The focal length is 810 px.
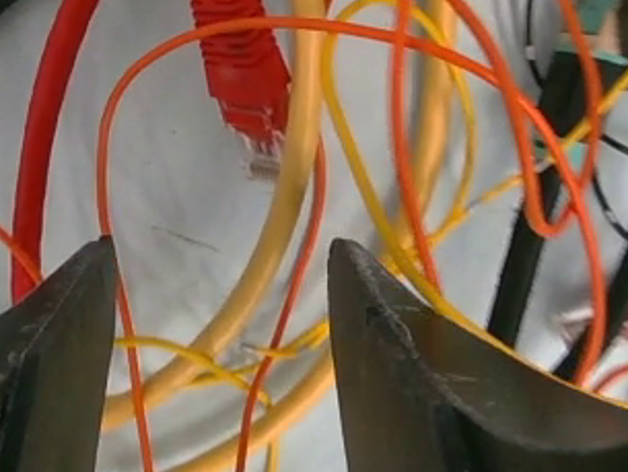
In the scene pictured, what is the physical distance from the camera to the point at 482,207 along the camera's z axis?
0.571 ft

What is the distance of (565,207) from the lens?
0.560ft

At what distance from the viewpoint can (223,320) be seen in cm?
16.9

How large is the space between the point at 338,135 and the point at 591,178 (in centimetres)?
5.3

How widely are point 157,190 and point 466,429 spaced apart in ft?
0.358

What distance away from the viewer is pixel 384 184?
170mm

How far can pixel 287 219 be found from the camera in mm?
155

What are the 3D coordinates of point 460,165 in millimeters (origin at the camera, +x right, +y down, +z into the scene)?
(30, -15, 170)

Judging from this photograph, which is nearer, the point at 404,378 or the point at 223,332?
the point at 404,378

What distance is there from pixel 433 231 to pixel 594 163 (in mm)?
35

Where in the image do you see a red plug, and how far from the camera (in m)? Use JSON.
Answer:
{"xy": [241, 73], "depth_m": 0.143}

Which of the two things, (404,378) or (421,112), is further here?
(421,112)

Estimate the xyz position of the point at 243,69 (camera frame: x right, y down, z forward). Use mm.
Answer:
(-13, -30, 143)

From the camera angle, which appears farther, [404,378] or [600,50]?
[600,50]

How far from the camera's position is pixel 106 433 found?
0.625 ft

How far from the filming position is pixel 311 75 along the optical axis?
0.143 meters

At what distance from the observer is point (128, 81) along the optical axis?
15.5 centimetres

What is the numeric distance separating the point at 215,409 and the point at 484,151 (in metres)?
0.084
